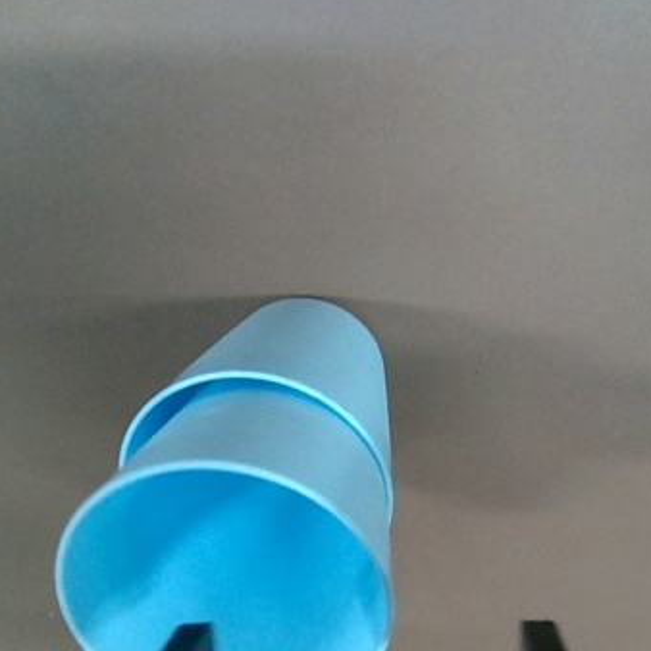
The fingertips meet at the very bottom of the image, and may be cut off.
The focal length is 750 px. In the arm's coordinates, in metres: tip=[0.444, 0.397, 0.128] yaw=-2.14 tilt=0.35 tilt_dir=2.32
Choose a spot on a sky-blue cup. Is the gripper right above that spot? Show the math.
Sky-blue cup: at (241, 517)
Going straight down, the gripper lands at: (375, 617)
Offset right in the picture: about -0.050 m
Offset up in the picture: about -0.015 m (measured in the arm's xy plane; from this camera angle, the point appears above the landing spot)
Picture right, in the arm's axes = (cos(yaw), sin(yaw)) = (cos(-2.14), sin(-2.14)) = (-0.539, -0.842)
Picture up, in the arm's axes = (-sin(yaw), cos(yaw)) = (0.842, -0.539)
Move = offset right * picture right + offset up * picture up = -0.050 * (-0.539, -0.842) + (-0.015) * (0.842, -0.539) = (0.014, 0.050) m
Target = tip + move = (0.444, 0.397) + (0.014, 0.050) = (0.458, 0.447) m
Length of the move = sqrt(0.014^2 + 0.050^2) = 0.052 m
Lined up (within 0.02 m)? 0.052 >= 0.02, so no
